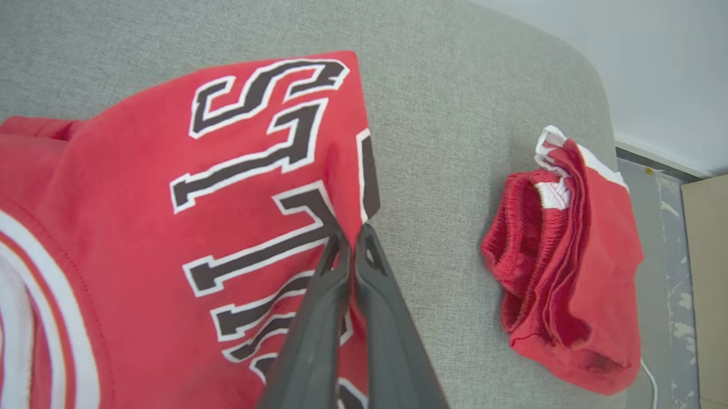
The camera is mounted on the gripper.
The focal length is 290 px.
I want to know how far the spot at (565, 311) is from the camera.
Options: 0.097 metres | 0.294 metres | 0.169 metres | 0.510 metres
0.169 metres
distance camera the spot at (106, 102)
Options: 0.110 metres | 0.069 metres | 0.283 metres | 0.177 metres
0.177 metres
what is distance of the spot at (440, 122) to the camera
Options: 0.117 metres | 0.233 metres
0.233 metres
what is distance of the spot at (447, 369) to the camera
Options: 0.050 metres | 0.367 metres | 0.189 metres | 0.098 metres
0.189 metres
